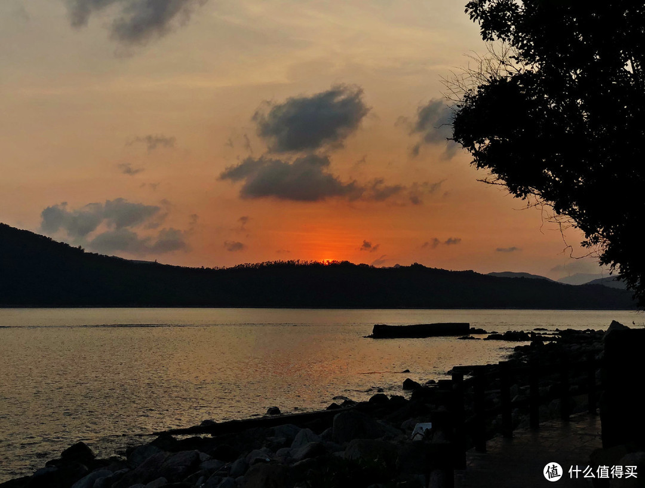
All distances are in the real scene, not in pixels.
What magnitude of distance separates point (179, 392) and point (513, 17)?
28210 millimetres

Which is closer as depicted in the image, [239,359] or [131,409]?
[131,409]

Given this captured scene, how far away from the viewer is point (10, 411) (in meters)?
31.3

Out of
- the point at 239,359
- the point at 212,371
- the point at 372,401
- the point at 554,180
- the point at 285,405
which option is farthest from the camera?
the point at 239,359

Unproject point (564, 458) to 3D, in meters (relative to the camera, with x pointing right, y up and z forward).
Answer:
(3.66, -3.24, 9.69)

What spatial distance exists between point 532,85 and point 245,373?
34.9 m

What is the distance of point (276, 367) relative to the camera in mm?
52781

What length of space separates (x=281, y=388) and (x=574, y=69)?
86.9ft

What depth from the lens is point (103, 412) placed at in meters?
30.7

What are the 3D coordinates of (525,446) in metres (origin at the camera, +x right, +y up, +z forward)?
(3.41, -3.40, 10.76)

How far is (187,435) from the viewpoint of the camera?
78.4ft

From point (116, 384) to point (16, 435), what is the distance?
56.1 feet

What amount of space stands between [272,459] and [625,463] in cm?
902

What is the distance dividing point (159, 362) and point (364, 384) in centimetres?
2529

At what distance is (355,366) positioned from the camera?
173 ft

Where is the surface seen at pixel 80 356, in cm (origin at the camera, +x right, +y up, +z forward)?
(-2454, -1144, 6494)

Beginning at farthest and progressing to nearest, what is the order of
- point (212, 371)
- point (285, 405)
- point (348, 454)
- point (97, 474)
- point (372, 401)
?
1. point (212, 371)
2. point (285, 405)
3. point (372, 401)
4. point (97, 474)
5. point (348, 454)

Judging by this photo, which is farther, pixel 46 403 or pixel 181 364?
pixel 181 364

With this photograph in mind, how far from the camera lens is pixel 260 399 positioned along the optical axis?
34000mm

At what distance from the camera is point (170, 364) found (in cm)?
5662

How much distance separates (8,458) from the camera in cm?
2136

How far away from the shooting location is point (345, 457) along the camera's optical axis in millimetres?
11195

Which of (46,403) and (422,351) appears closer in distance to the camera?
(46,403)
